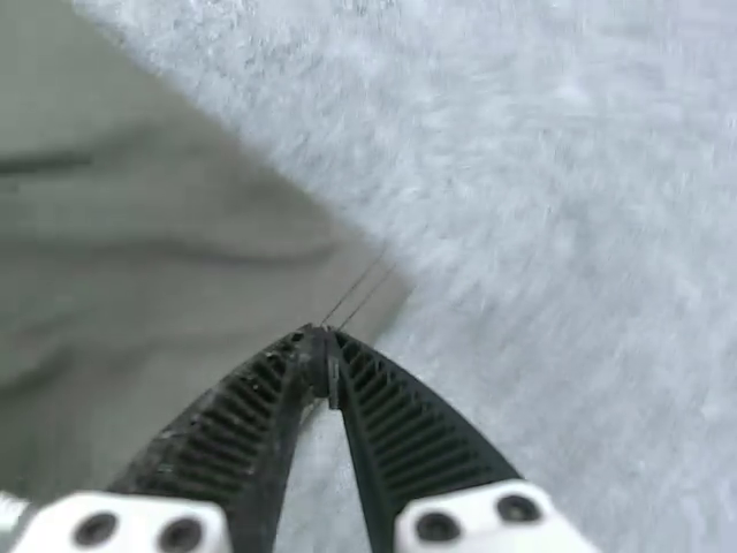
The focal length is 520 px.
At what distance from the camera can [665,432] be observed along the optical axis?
0.271 metres

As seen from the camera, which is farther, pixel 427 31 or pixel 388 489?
pixel 427 31

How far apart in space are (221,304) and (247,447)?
129 mm

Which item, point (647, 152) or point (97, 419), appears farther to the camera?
point (647, 152)

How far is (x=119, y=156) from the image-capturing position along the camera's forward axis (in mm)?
201

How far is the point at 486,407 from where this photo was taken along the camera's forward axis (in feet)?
0.807

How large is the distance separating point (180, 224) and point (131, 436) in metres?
0.085

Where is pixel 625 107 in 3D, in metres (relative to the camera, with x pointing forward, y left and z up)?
(0.248, -0.125, 0.076)

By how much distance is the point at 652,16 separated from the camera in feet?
0.811

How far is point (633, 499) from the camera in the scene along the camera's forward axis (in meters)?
0.270

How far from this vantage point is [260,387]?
0.109 metres

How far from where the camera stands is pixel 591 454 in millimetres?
262

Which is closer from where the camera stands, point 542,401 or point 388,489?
point 388,489

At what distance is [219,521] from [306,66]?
18.2cm

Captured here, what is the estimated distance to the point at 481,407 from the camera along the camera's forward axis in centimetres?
24.5

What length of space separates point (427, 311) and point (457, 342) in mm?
21

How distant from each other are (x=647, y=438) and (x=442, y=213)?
16.1 centimetres

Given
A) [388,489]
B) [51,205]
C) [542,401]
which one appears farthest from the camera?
[542,401]

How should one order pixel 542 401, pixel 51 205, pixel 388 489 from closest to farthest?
pixel 388 489 < pixel 51 205 < pixel 542 401

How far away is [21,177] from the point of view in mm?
194

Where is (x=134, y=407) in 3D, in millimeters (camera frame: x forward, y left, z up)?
(208, 90, -55)

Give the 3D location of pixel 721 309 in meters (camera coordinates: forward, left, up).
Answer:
(0.272, -0.187, -0.021)

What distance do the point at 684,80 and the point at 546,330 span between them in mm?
139
